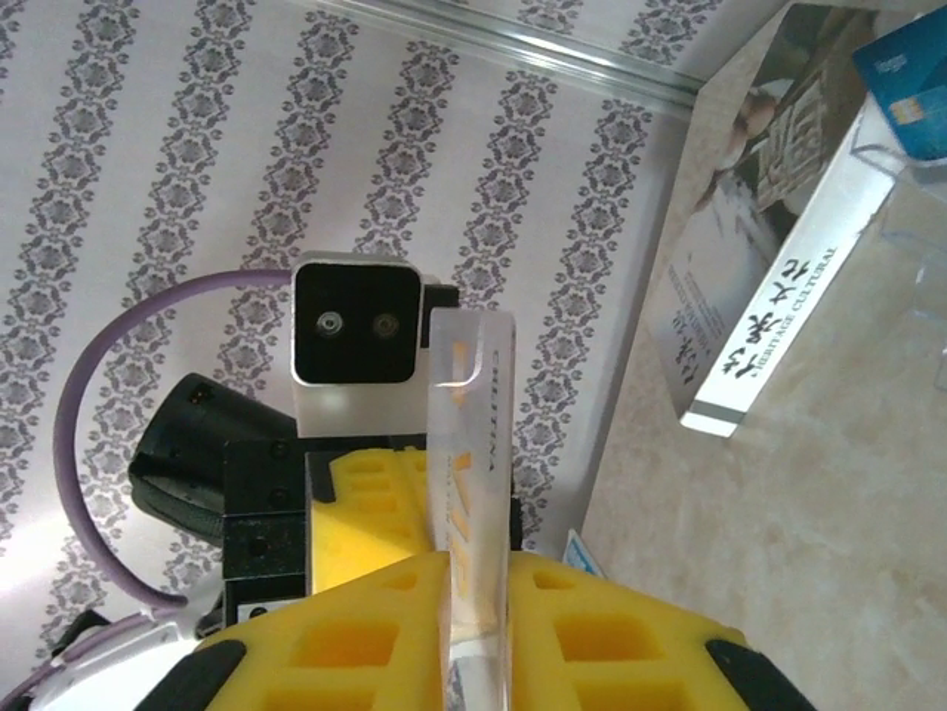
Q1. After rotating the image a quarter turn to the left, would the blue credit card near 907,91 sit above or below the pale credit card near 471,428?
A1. above

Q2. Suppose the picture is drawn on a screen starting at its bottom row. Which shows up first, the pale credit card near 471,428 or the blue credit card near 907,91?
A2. the pale credit card

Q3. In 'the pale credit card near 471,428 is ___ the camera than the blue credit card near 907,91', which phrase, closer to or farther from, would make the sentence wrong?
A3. farther from

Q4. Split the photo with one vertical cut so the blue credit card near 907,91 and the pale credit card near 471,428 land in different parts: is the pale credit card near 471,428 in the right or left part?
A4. left

